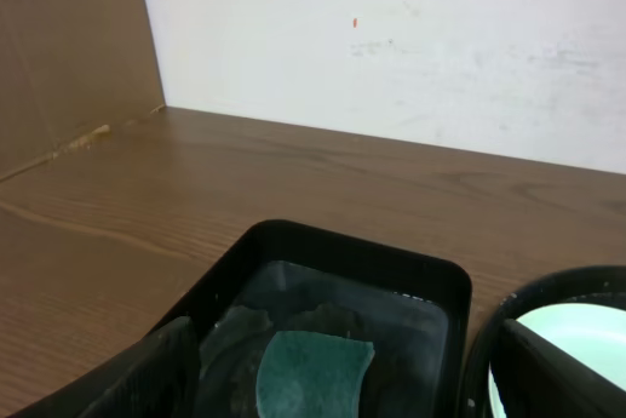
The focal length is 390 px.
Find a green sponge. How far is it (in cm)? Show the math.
Location: (310, 372)
Edges: (257, 374), (365, 374)
Size in the image = 365 - 257 = 108 px
Real size ≈ 6.5 cm
Distance from the camera = focal length * real size / size in the image = 390 * 6.5 / 108 = 23.5 cm
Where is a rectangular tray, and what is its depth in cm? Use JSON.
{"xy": [357, 255], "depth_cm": 33.5}
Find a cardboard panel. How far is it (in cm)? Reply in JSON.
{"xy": [41, 66], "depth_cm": 49.4}
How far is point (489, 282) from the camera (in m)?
0.35
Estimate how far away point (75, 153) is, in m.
0.54
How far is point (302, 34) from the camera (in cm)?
57.3
